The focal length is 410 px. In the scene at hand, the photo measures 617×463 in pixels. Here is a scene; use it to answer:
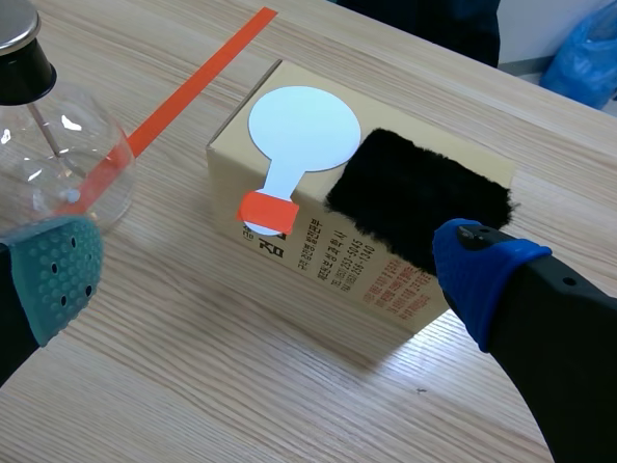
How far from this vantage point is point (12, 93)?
0.21 m

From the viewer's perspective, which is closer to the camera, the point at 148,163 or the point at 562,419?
the point at 562,419

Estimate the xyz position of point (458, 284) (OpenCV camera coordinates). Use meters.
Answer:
(0.037, 0.013, 0.102)

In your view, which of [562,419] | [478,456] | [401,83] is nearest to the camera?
[562,419]

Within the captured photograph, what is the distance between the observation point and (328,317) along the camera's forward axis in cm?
30.5

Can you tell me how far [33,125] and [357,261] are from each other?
20.8 centimetres

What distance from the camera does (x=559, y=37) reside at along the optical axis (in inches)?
54.51

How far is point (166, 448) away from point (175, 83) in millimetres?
321

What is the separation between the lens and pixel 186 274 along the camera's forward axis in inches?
12.16

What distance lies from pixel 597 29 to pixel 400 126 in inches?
60.27

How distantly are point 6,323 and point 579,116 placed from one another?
55.1cm

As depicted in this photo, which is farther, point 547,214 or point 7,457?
point 547,214

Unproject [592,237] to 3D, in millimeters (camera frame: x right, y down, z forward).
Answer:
(265, 5, 377)

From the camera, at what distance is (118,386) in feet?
0.87

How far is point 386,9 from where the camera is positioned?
0.53m

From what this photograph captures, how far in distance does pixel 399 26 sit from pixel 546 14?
105.3 cm

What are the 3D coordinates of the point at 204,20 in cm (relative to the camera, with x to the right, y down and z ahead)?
(-11.8, -23.9, 45.0)

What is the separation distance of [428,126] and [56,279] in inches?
9.04

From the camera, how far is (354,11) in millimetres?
534

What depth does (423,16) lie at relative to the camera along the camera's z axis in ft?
1.76

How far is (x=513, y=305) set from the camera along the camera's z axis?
0.279 feet

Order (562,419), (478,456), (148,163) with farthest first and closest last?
(148,163), (478,456), (562,419)

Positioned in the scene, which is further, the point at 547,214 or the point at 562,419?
the point at 547,214
